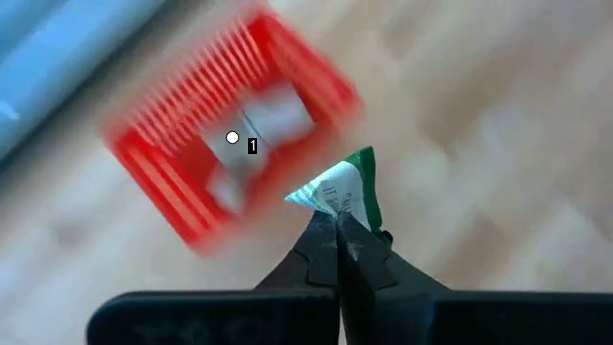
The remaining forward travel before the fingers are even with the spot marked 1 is 16.3 centimetres.
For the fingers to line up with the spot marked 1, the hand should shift 7.6 centimetres left.
